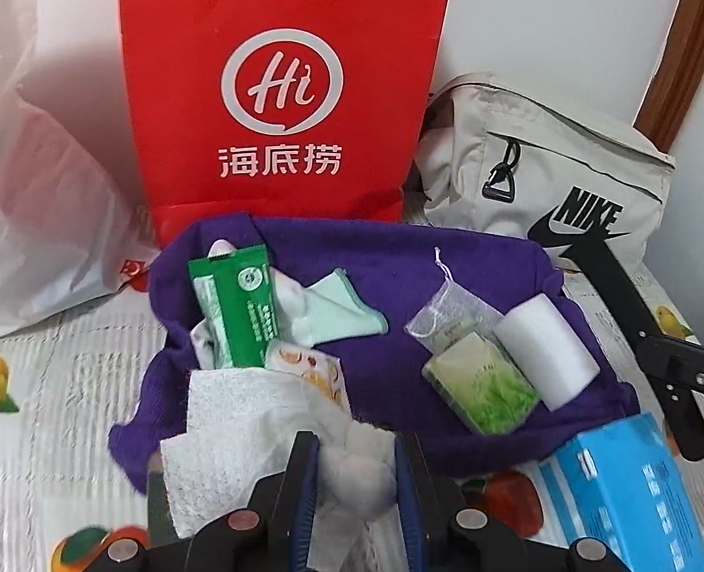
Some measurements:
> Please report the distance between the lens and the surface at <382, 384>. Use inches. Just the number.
10.7
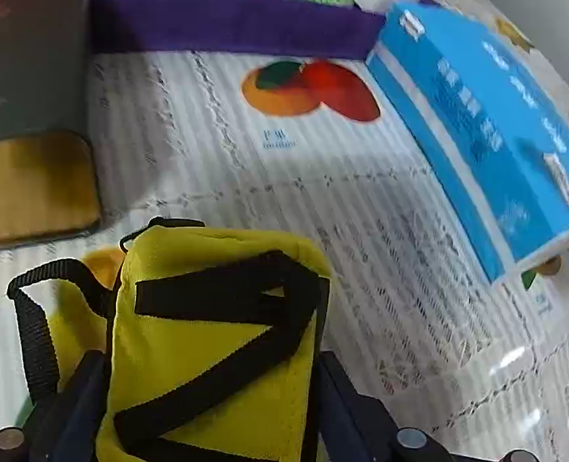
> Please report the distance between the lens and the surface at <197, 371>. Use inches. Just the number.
4.2
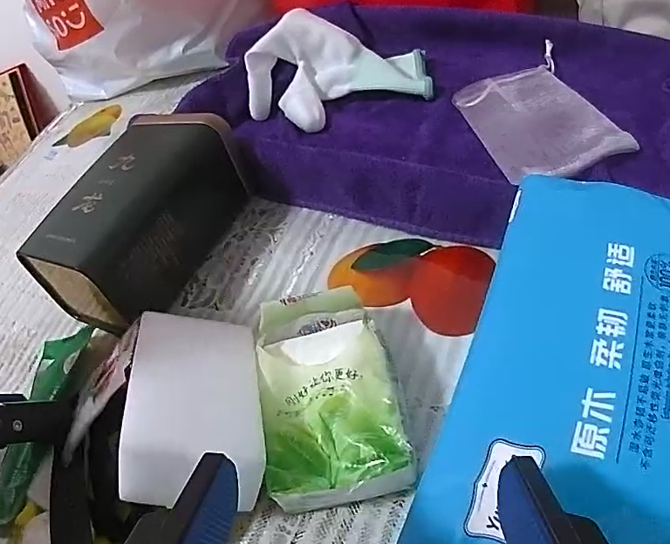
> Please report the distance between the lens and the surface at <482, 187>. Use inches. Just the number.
9.4
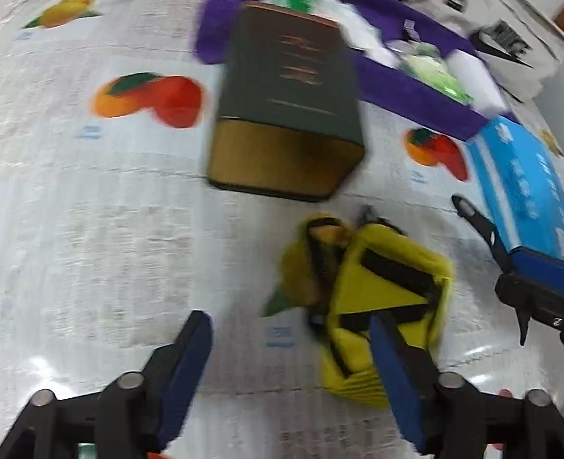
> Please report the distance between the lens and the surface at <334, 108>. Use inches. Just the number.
6.0
